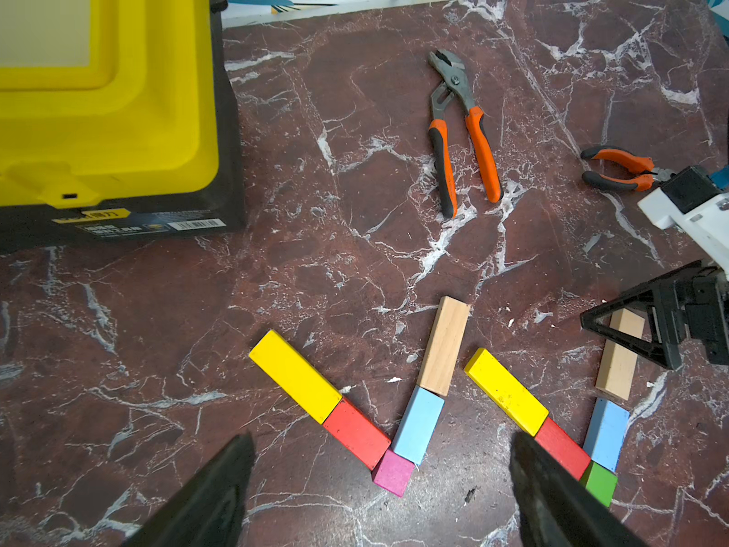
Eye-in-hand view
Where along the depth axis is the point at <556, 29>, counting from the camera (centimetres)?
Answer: 41.1 centimetres
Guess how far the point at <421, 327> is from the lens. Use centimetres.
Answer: 32.3 centimetres
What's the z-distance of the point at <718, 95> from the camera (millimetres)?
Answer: 423 millimetres
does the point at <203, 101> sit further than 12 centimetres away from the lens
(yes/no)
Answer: yes
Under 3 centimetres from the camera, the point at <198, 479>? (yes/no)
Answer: no
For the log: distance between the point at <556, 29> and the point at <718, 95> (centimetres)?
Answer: 26.6 centimetres
